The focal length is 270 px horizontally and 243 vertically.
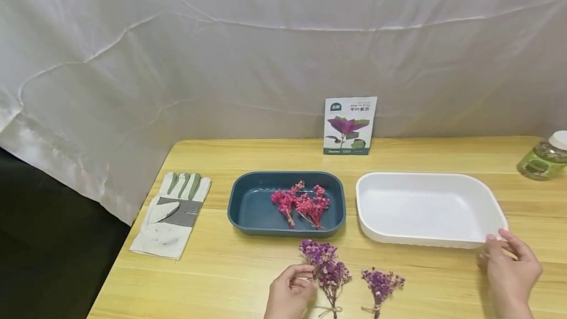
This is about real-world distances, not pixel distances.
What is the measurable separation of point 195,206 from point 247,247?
182 millimetres

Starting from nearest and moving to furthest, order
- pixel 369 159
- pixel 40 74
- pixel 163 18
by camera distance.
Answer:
pixel 40 74
pixel 163 18
pixel 369 159

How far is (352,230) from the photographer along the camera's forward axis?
1.973 ft

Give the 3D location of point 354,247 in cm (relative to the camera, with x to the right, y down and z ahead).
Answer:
(14.7, 20.2, 58.2)

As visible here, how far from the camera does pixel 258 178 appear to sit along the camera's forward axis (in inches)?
27.82

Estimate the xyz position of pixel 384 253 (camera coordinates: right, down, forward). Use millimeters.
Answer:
(202, 210, 573)

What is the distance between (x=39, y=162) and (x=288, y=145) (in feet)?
1.917

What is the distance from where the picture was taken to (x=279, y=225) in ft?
2.021

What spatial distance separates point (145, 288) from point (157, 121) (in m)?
0.454

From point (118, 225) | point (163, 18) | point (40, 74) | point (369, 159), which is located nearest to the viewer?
point (40, 74)

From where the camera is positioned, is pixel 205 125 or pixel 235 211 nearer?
pixel 235 211

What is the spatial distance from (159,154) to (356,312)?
644mm

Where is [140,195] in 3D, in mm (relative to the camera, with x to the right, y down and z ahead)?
(-378, 104, 683)

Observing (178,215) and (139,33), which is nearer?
(139,33)

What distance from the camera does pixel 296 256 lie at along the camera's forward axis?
583 mm

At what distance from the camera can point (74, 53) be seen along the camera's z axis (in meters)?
0.457

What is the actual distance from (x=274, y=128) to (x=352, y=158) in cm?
23.8

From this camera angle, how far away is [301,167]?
2.396 feet

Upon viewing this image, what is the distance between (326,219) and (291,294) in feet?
0.776

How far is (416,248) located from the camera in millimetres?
575

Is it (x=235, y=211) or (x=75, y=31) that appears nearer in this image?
(x=75, y=31)

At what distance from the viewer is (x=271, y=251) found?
592mm

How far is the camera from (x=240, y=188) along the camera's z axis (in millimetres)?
691
